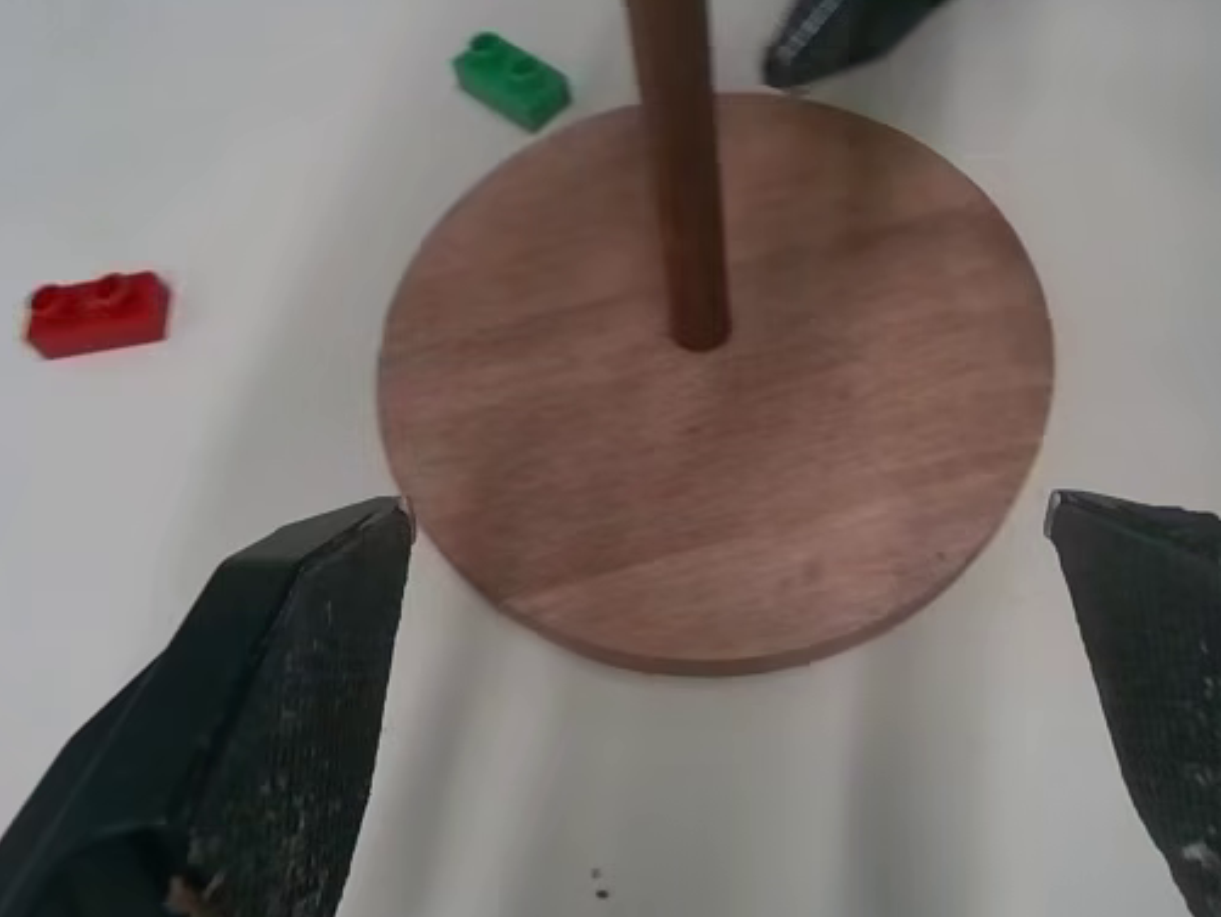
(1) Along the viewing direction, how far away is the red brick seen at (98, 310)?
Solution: The camera is separated from the red brick seen at (98, 310) by 231mm.
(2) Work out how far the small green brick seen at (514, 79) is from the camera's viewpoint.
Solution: From the viewpoint of this photo, the small green brick seen at (514, 79) is 250mm away.
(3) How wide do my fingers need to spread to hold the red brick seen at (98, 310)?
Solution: The real width of the red brick seen at (98, 310) is roughly 17mm.
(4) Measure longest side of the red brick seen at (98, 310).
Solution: The overall length of the red brick seen at (98, 310) works out to 35mm.
